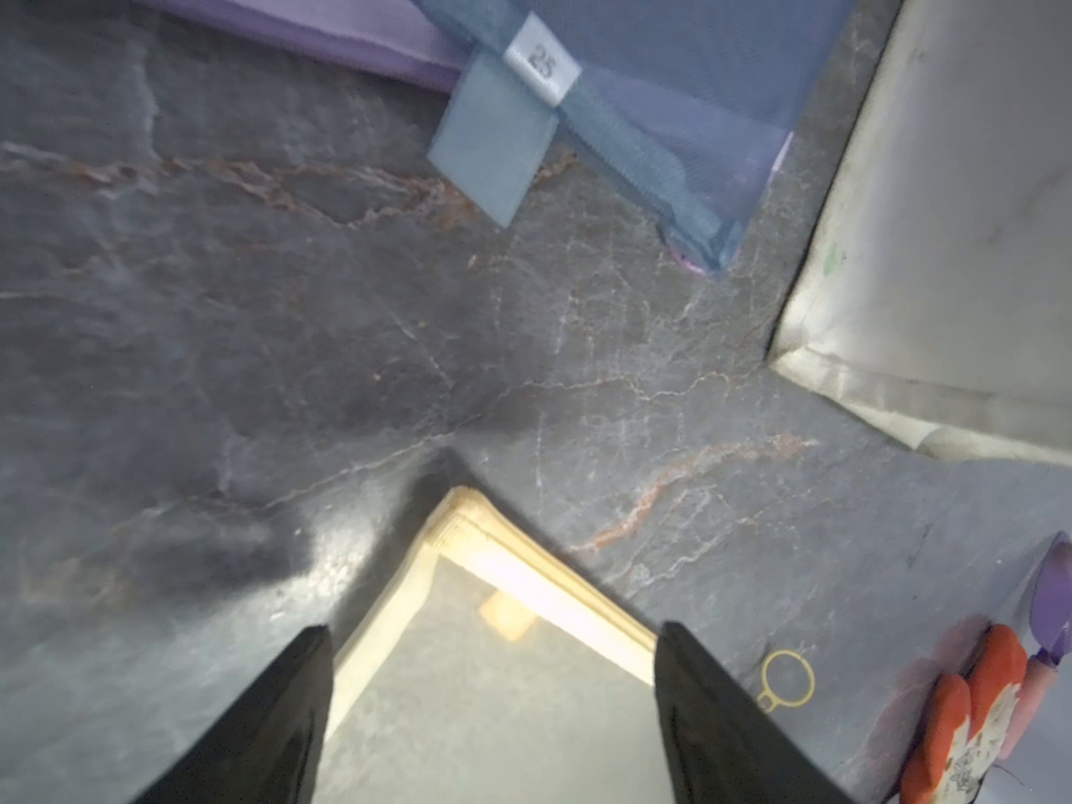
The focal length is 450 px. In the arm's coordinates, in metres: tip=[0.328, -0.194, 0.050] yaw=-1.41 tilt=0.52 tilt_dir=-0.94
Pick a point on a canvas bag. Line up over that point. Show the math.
Canvas bag: at (982, 208)
Where the gripper would land: (427, 566)
Error right in the image ≈ 0.159 m
Error up in the image ≈ 0.090 m
Image right, in the arm's axes = (cos(yaw), sin(yaw)) = (cos(-1.41), sin(-1.41)) = (0.160, -0.987)
Image up, in the arm's axes = (-sin(yaw), cos(yaw)) = (0.987, 0.160)
Move = error right · image right + error up · image up = 0.159 · (0.160, -0.987) + 0.090 · (0.987, 0.160) = (0.114, -0.143) m
Goal = tip + move = (0.328, -0.194) + (0.114, -0.143) = (0.442, -0.337) m
Distance to move = √(0.114² + (-0.143)²) = 0.183 m
Already lined up (within 0.02 m)? 0.183 ≥ 0.02, so no
